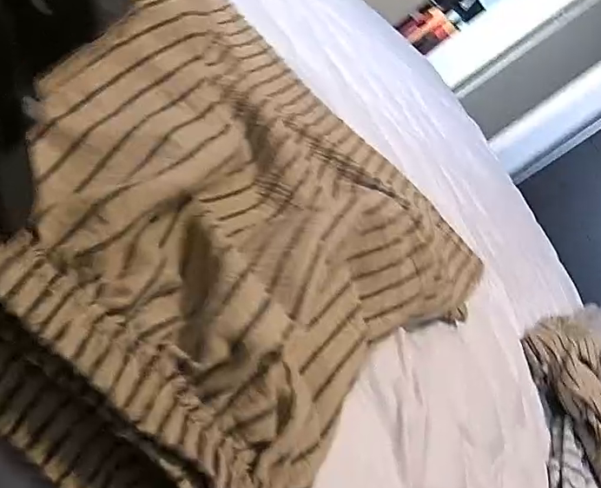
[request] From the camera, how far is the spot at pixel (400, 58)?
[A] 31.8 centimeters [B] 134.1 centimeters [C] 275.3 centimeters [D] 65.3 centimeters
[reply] [B]
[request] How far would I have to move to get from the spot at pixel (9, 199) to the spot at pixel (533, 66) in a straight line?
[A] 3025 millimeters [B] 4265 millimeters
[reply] [B]
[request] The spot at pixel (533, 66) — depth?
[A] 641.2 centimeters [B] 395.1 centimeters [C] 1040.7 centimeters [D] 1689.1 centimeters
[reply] [B]
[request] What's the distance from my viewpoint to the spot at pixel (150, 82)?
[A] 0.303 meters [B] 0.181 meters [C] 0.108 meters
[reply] [A]
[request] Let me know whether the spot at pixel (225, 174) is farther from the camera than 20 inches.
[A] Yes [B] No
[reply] [B]
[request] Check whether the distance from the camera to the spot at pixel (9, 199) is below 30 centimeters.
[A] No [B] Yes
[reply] [B]
